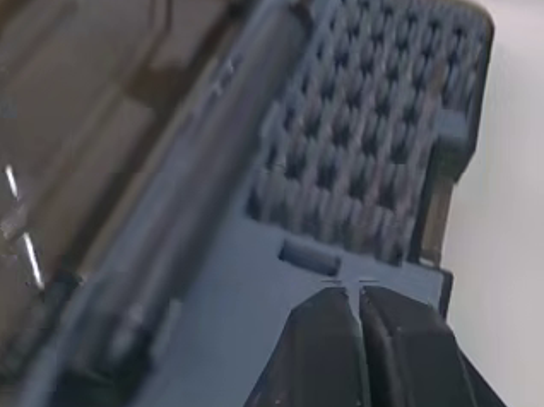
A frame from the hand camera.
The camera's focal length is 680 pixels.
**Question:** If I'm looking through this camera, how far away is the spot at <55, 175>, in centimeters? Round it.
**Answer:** 18

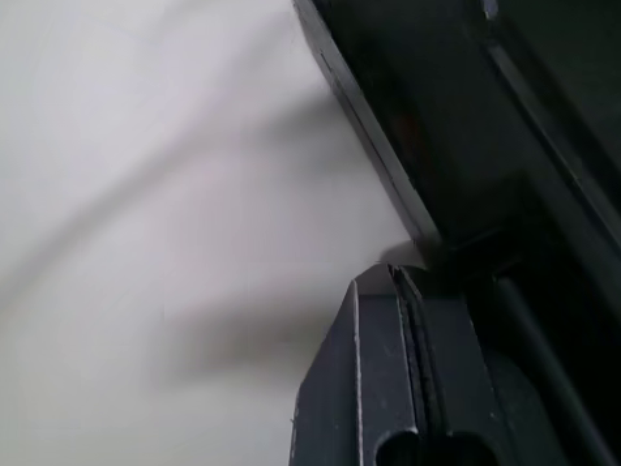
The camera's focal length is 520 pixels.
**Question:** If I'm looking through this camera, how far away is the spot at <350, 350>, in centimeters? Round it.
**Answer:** 7

